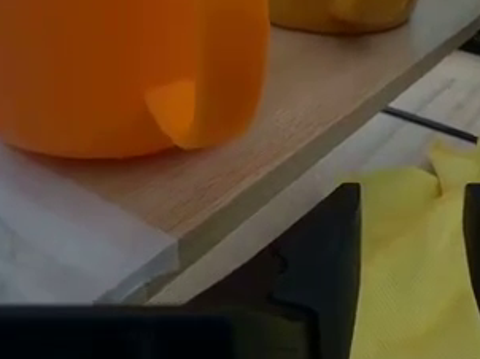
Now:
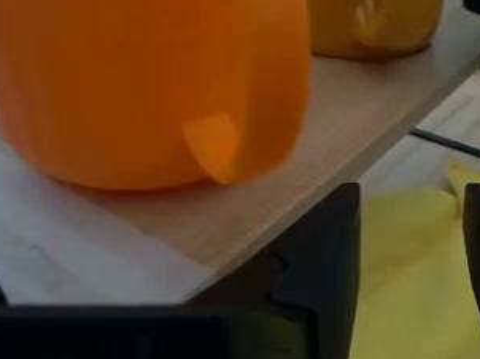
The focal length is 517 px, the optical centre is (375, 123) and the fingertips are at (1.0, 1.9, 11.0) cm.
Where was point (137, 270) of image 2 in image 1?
[100, 238]
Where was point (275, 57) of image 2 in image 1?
[233, 16]
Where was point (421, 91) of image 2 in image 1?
[397, 67]
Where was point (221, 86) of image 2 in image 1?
[183, 53]
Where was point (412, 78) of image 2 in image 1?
[388, 55]
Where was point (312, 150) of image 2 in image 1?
[282, 123]
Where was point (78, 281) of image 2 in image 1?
[37, 250]
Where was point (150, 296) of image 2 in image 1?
[112, 265]
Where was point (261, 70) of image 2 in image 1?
[218, 29]
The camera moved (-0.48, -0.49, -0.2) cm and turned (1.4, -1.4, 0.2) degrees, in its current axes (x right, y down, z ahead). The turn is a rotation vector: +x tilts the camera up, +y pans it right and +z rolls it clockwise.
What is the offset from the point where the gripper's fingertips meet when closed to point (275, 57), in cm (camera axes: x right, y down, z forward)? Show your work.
In image 1: (233, 16)
Lens distortion: small
With the camera's turn undone = (233, 16) rotated by (-1.4, 1.4, -0.2) degrees = (247, 30)
Disparity in x = 247 - 275 = -28 px
Pixels from centre = 247 - 375 = -128 px
Depth = (focal length * move right - pixels from centre * move ahead) / disparity = (517 * (-0.48) - (-128) * (-0.2)) / (-28) = (-248.16 - 25.6) / (-28) = -273.76 / (-28) = 9.8 cm
Right of the camera = (x - centre x) * depth / focal length = (275 - 375) * 9.8 / 517 = -1.9 cm
Down from the camera = (y - centre y) * depth / focal length = (57 - 123) * 9.8 / 517 = -1.3 cm
From the fingertips = (right, down, depth) - fingertips = (-1.9, -1.3, 9.8) - (1.0, 1.9, 11.0) = (-2.9, -3.2, -1.2) cm
Between the fingers? no
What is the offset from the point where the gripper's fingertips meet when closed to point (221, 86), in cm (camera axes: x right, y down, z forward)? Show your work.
In image 1: (183, 53)
Lens distortion: small
With the camera's turn undone = (183, 53) rotated by (-1.4, 1.4, -0.2) degrees = (198, 67)
Disparity in x = 198 - 221 = -23 px
Pixels from centre = 198 - 375 = -177 px
Depth = (focal length * move right - pixels from centre * move ahead) / disparity = (517 * (-0.48) - (-177) * (-0.2)) / (-23) = (-248.16 - 35.4) / (-23) = -283.56 / (-23) = 12.3 cm
Right of the camera = (x - centre x) * depth / focal length = (221 - 375) * 12.3 / 517 = -3.7 cm
Down from the camera = (y - centre y) * depth / focal length = (86 - 123) * 12.3 / 517 = -0.9 cm
From the fingertips = (right, down, depth) - fingertips = (-3.7, -0.9, 12.3) - (1.0, 1.9, 11.0) = (-4.7, -2.8, 1.3) cm
Between the fingers? no
